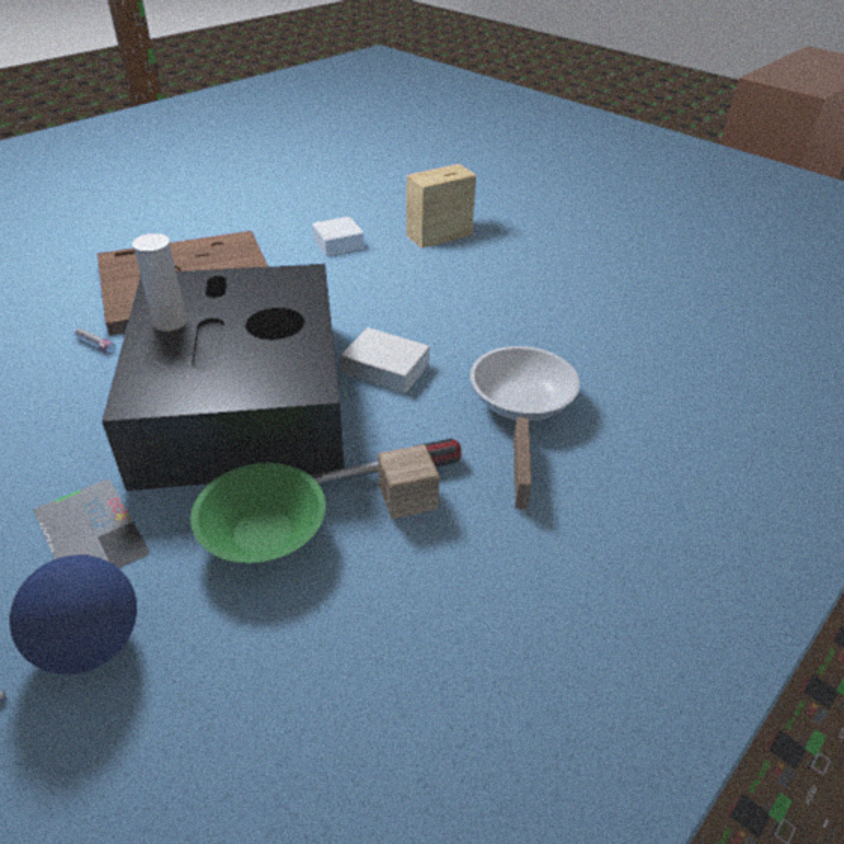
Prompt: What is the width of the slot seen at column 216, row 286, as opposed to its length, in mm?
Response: 17

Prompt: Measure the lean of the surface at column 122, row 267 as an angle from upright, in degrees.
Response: 90

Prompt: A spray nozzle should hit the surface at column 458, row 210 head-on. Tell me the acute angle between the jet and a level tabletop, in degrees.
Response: 0

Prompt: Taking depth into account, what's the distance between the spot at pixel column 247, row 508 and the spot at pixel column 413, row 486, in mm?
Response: 118

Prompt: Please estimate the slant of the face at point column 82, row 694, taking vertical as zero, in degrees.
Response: 90

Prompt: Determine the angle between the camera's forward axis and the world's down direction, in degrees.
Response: 49

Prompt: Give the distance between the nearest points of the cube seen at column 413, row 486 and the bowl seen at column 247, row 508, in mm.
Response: 45

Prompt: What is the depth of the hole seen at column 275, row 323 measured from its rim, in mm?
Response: 24

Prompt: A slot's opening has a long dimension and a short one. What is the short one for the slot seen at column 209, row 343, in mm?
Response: 22

